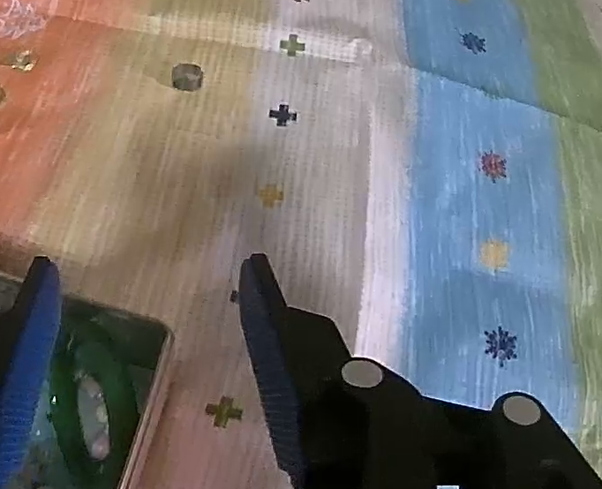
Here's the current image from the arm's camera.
Q: How far do you reckon the spot at (x=165, y=232) is from the spot at (x=459, y=432), in cm? A rough figure will do.
A: Straight line: 22 cm.
Q: Find the distance between the spot at (x=105, y=219) and the camera. (Unit: cm) A rough figure will do.
A: That's 27 cm.
Q: between the spot at (x=165, y=232) and the spot at (x=205, y=53) which is further from camera
A: The spot at (x=205, y=53) lies farther out.
Q: Camera-to-spot at (x=518, y=56) range, in cm? A rough figure will do.
A: 39 cm.
Q: Say the depth of the spot at (x=459, y=432). (Unit: cm) A rough figure will do.
A: The depth is 8 cm.
Q: If you stretched a string from the spot at (x=105, y=219) straight to the spot at (x=205, y=53), how long would it be, in cm? A rough figure will do.
A: It comes to 13 cm.
